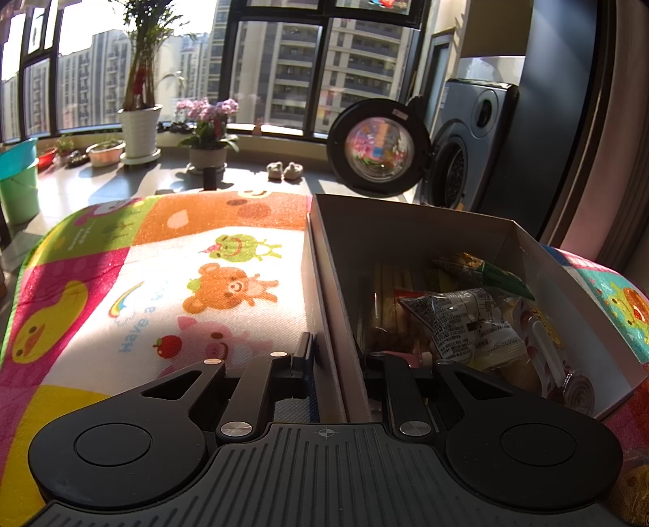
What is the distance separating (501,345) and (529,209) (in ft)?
2.30

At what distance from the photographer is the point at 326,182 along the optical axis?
6.504 ft

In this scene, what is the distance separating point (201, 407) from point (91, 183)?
2.24 meters

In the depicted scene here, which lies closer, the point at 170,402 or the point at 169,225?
the point at 170,402

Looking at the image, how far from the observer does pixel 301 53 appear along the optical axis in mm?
1812

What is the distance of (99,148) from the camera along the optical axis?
1.79 metres

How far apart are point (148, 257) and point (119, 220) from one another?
11.8cm

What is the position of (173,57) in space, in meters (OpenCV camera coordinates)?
(-1.175, -1.615, 1.699)

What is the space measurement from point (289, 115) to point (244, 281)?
2269mm

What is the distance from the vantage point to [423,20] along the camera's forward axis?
1369 millimetres

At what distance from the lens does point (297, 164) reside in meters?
2.13

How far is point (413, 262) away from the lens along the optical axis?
0.25 m

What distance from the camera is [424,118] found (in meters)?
1.72

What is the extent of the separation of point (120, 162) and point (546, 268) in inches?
101.83

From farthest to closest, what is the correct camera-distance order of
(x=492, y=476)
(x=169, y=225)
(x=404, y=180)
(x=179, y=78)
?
1. (x=179, y=78)
2. (x=404, y=180)
3. (x=169, y=225)
4. (x=492, y=476)

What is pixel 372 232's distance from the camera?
23.6 cm

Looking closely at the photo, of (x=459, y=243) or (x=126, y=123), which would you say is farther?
(x=126, y=123)

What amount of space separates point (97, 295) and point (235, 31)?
2.29 metres

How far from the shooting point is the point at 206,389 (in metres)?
0.07

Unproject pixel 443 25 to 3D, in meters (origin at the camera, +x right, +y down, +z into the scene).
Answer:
(0.696, -1.454, 1.291)

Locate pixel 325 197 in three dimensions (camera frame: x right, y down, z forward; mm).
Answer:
(-1, -51, 217)

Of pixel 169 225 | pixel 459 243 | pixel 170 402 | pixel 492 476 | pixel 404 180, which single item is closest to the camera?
pixel 492 476

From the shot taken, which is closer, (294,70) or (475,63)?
(475,63)
